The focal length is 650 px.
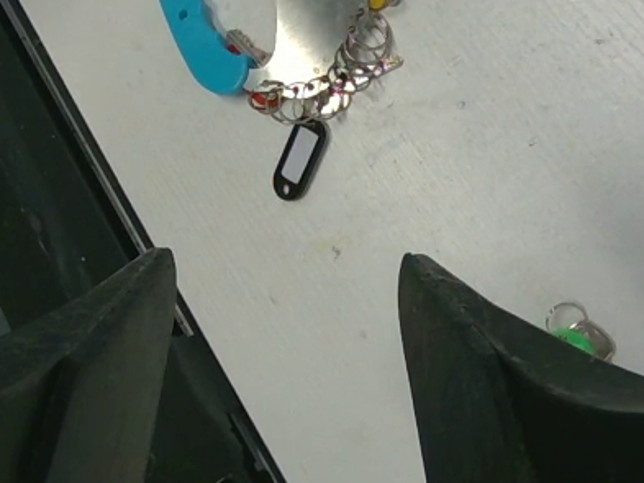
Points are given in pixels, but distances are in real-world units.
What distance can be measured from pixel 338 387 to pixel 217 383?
85mm

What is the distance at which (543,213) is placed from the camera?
29.8cm

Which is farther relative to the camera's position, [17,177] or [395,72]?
[17,177]

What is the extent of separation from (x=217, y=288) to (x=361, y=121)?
13.6 centimetres

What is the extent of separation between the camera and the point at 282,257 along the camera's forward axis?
0.37m

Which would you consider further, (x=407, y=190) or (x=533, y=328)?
(x=407, y=190)

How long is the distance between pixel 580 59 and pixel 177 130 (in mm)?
231

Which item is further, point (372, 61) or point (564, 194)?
point (372, 61)

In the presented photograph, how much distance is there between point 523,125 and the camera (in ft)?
0.97

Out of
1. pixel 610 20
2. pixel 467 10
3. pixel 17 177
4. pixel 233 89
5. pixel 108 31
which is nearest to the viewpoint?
pixel 610 20

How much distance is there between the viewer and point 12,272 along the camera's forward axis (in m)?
0.48

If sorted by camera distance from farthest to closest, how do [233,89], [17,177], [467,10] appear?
1. [17,177]
2. [233,89]
3. [467,10]

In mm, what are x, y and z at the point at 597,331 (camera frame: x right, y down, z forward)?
(122, 39, 294)

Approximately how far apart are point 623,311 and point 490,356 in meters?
0.23

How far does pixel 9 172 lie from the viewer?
46.8cm

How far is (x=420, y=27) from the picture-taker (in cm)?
31.4

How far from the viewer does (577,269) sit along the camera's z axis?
29.4cm

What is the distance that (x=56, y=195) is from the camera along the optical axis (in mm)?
448

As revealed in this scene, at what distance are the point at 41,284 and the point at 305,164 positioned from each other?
237mm

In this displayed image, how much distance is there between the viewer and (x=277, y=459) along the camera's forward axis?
38.3 cm

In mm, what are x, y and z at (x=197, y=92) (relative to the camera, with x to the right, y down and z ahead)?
(-75, -90, 381)

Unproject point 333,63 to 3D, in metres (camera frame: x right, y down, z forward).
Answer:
(0.006, -0.093, 0.330)
